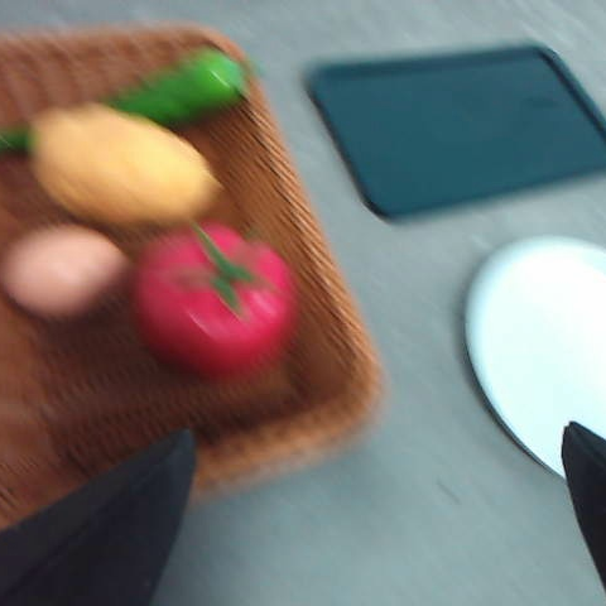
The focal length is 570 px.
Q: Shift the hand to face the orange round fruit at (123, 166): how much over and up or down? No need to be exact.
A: 14 cm to the left and 3 cm up to line up with the orange round fruit at (123, 166).
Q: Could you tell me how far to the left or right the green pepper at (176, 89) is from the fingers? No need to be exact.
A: It's 13 cm to the left.
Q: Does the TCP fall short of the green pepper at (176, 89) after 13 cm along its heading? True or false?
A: True
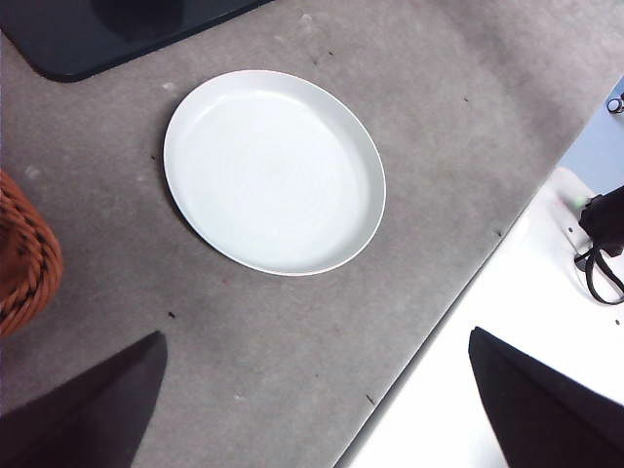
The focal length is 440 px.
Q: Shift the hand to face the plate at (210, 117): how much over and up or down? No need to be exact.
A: 9 cm to the left and 3 cm up to line up with the plate.
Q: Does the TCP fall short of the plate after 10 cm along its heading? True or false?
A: True
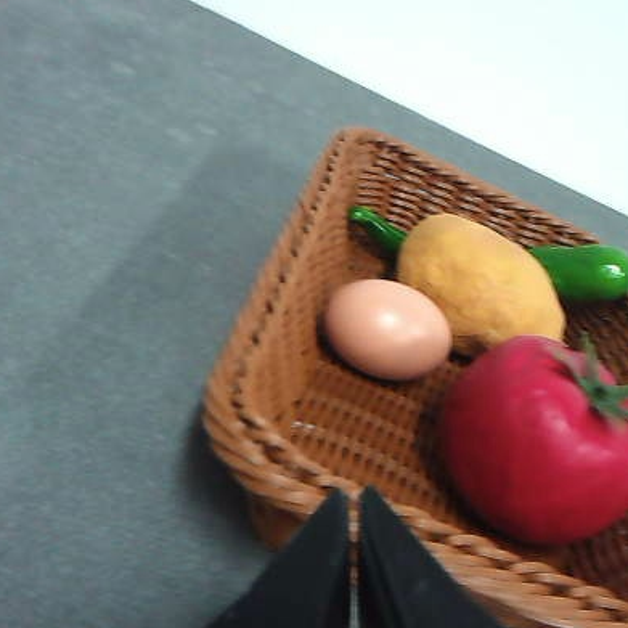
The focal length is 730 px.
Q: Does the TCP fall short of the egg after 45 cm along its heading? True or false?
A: False
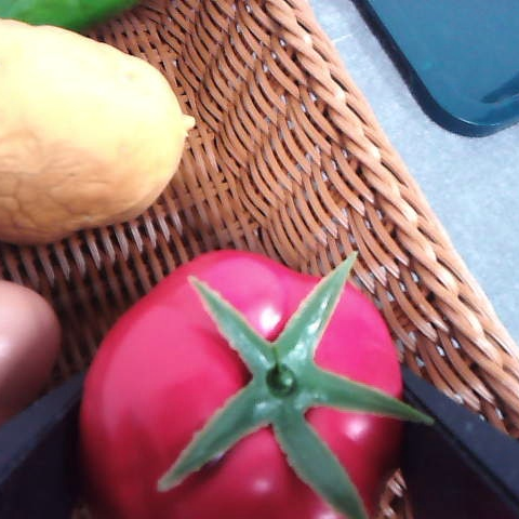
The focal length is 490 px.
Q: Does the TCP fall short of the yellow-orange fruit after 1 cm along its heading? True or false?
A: True
